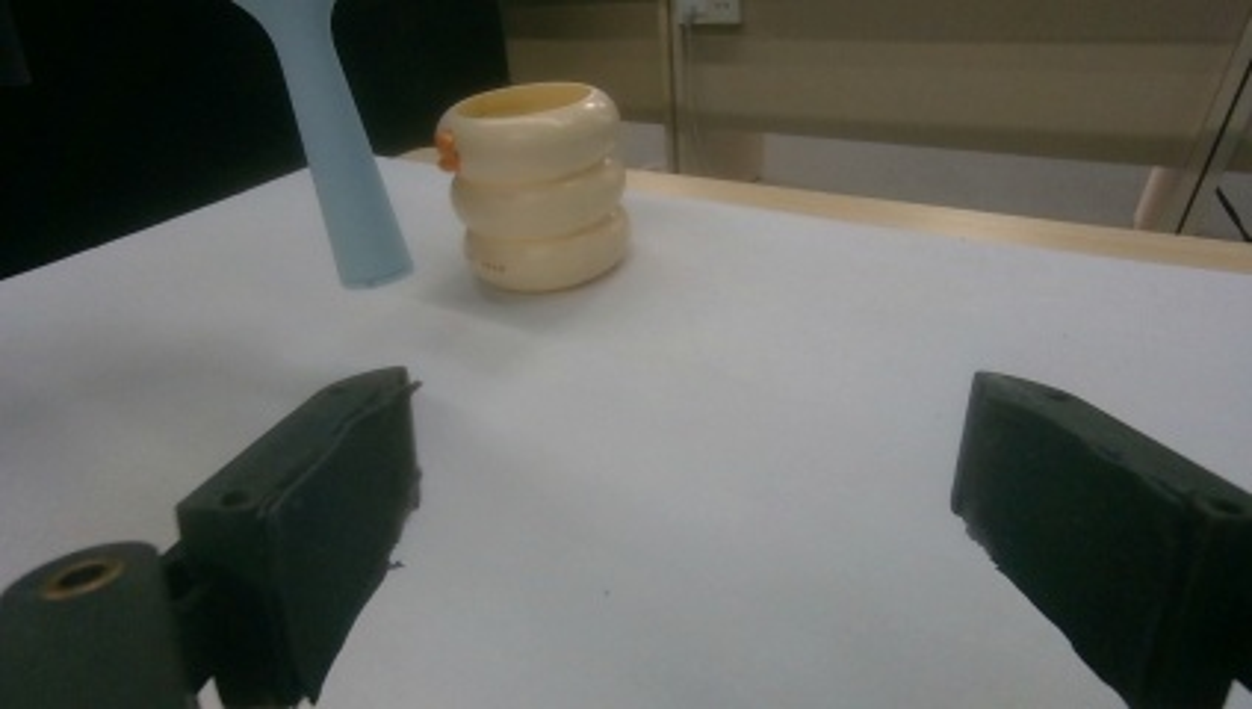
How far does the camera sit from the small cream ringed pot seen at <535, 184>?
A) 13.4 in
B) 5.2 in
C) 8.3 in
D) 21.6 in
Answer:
A) 13.4 in
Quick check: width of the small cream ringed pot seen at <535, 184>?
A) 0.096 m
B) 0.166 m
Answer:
A) 0.096 m
